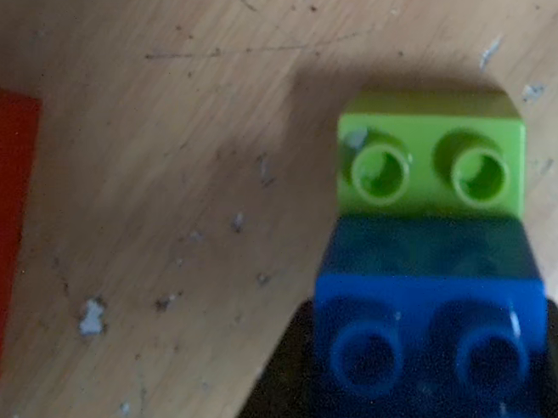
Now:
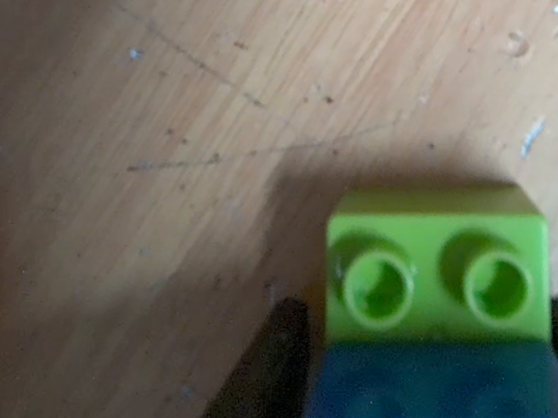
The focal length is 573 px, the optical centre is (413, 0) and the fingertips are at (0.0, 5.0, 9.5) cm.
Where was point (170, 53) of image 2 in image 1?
out of view
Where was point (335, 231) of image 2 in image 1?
[344, 126]
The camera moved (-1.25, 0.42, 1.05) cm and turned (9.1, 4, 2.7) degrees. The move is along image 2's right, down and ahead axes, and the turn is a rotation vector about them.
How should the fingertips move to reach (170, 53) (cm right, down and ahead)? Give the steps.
Same point in image 1: out of view, so can't triangulate
Estimated depth ≈ 9.8 cm
Right of the camera = (x − centre x) × depth / focal length = (170 − 413) × 9.8 / 573 = -4.2 cm
Down from the camera = (y − centre y) × depth / focal length = (53 − 0) × 9.8 / 573 = 0.9 cm
From the fingertips = (right, down, depth) − fingertips = (-4.2, 0.9, 9.8) − (0.0, 5.0, 9.5) = (-4.2, -4.1, 0.3) cm
Is that point where the fingertips would close? no
